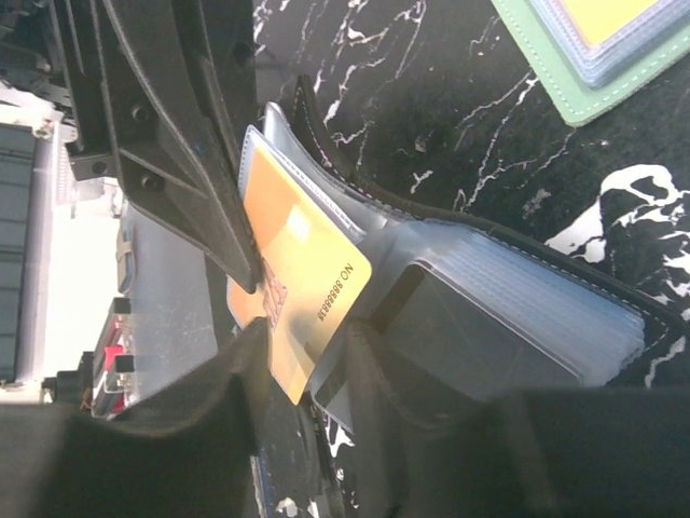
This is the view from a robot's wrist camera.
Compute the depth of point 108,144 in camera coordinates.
Roughly 18.9 cm.

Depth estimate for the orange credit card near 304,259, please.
Roughly 13.8 cm.

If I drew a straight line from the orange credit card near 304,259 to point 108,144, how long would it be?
Roughly 11.2 cm.

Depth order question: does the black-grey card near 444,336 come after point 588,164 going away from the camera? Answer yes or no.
No.

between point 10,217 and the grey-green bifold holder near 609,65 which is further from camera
Point 10,217.

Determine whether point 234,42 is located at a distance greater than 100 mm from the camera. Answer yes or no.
Yes.

